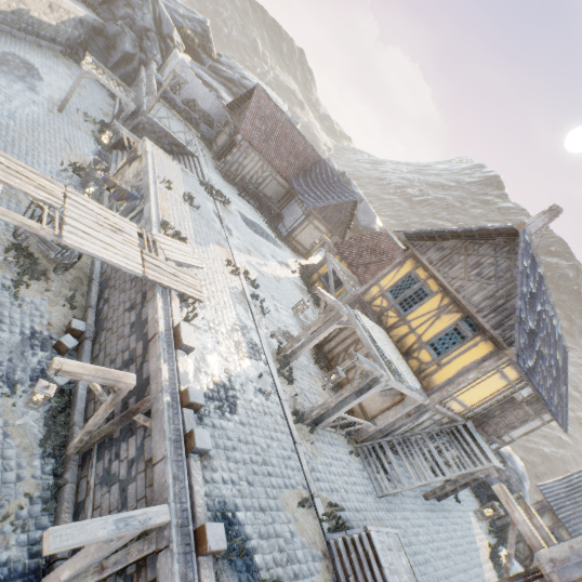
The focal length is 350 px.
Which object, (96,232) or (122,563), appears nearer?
(122,563)

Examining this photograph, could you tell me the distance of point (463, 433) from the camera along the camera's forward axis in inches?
539

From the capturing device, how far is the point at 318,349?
1549 centimetres

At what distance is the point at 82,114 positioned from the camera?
22440 mm

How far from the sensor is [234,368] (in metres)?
9.85

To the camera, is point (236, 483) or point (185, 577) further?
point (236, 483)

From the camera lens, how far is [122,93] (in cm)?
2108

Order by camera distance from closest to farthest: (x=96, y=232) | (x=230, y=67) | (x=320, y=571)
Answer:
(x=320, y=571)
(x=96, y=232)
(x=230, y=67)

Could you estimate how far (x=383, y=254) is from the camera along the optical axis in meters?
21.7

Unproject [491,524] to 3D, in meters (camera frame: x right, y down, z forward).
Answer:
(10.37, 12.12, 17.82)

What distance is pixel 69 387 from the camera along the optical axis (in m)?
9.13

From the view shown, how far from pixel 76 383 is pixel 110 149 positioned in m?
17.3

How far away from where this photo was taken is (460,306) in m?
12.8

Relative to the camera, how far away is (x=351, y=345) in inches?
595

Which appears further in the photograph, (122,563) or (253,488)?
(253,488)

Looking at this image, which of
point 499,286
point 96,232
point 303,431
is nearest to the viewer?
point 96,232

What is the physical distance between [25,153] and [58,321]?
9.43 meters

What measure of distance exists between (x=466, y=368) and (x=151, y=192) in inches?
524

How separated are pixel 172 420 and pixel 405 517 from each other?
9.37 meters

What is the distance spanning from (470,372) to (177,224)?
39.1 feet

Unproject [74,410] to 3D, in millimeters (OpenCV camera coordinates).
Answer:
(-5602, 3093, 8534)

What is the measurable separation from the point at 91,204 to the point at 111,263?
7.39 ft

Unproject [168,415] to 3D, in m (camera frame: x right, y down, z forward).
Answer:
(-2.50, 2.55, 6.80)
